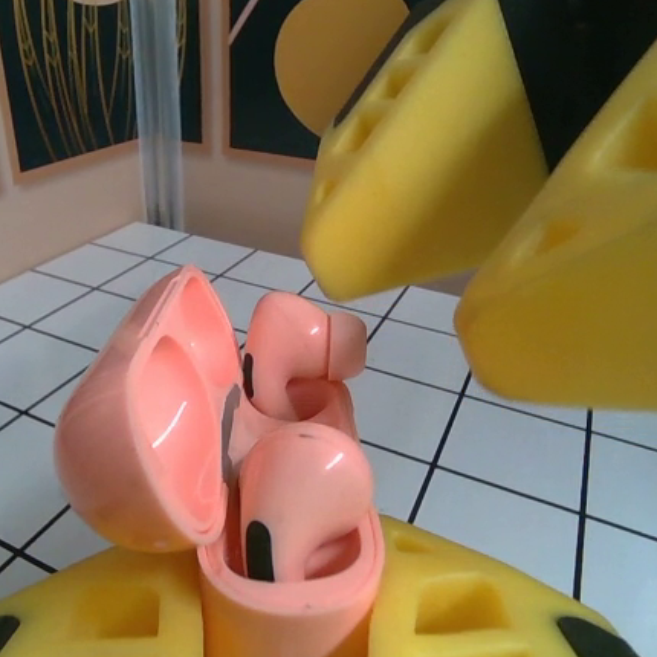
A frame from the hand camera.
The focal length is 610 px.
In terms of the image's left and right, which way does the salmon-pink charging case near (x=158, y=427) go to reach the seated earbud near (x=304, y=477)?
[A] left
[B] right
B

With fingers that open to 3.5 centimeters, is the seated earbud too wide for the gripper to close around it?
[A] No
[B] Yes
A

